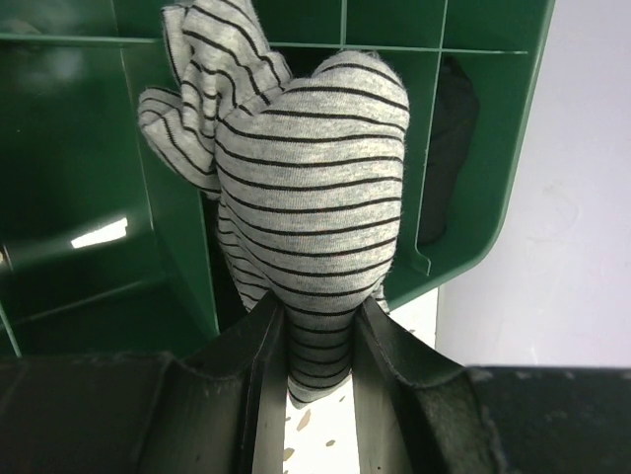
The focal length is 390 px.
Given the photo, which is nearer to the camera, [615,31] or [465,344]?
[615,31]

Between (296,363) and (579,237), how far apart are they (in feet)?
0.94

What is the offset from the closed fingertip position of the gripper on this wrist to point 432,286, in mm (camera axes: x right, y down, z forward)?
(63, 7, 71)

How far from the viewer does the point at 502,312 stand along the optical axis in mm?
403

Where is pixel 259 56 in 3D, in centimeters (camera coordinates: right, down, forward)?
(-1.7, -5.0, 10.4)

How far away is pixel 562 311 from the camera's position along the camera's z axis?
349 mm

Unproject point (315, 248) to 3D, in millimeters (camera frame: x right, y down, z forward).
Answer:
(-2, 1, 105)

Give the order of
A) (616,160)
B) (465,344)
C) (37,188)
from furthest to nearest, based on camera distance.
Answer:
(465,344) > (616,160) > (37,188)

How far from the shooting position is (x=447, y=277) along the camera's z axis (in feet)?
0.74

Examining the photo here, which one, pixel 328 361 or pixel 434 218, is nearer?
pixel 328 361

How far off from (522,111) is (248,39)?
169mm

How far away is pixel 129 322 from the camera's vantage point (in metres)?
0.17

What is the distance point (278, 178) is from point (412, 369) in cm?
5.6

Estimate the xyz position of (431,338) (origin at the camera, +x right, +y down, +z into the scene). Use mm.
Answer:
(120, 105, 429)

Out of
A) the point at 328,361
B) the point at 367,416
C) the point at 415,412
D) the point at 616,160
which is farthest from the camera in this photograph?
the point at 616,160

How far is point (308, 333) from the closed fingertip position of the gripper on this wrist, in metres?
0.03

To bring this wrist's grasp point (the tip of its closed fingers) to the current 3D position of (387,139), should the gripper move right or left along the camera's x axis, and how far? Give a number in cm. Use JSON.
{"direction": "right", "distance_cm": 1.9}

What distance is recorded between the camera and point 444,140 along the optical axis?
0.22 metres

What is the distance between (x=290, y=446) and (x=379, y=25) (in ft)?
1.05

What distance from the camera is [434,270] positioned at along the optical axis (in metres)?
0.23

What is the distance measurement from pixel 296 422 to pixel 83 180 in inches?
9.89

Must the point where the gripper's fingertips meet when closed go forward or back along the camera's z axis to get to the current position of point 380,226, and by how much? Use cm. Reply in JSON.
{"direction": "back", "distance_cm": 4.2}

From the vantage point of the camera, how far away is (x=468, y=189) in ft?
0.80

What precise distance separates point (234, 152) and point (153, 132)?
27 mm

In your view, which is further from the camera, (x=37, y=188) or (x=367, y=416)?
(x=37, y=188)

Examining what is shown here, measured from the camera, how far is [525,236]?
0.35m

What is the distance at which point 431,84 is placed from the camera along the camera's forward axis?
180mm
